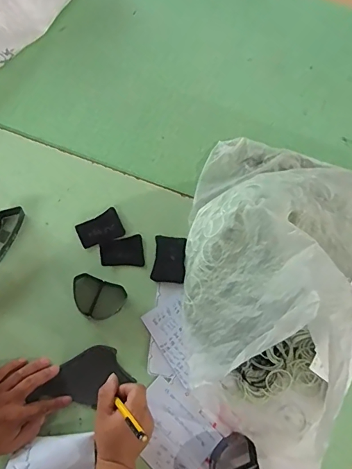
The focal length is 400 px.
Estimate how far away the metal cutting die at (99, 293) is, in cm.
64.1
